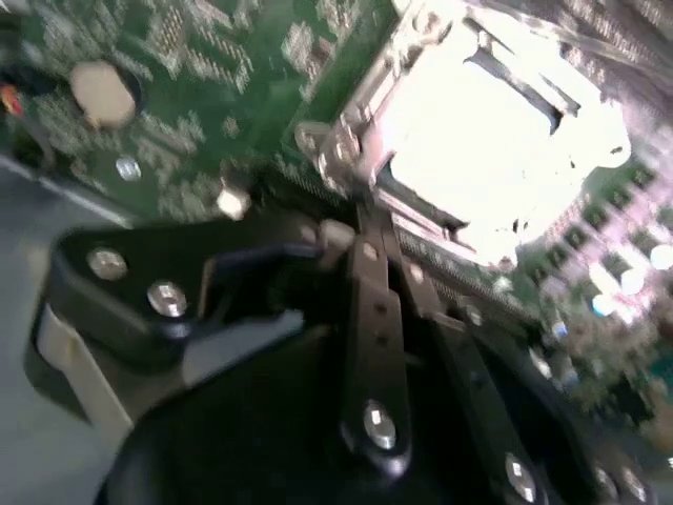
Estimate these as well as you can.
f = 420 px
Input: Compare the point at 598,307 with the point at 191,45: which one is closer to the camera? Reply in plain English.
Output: The point at 191,45, I think.
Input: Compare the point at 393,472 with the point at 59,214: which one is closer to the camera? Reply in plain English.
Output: The point at 393,472, I think.
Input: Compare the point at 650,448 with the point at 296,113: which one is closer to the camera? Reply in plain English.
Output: The point at 296,113, I think.
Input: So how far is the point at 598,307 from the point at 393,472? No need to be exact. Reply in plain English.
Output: About 15 centimetres, straight-line.
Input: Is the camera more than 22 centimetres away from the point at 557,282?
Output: No.
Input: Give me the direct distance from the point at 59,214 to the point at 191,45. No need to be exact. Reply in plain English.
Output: About 8 centimetres, straight-line.
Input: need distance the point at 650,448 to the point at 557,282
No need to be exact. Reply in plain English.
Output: It comes to 10 centimetres.
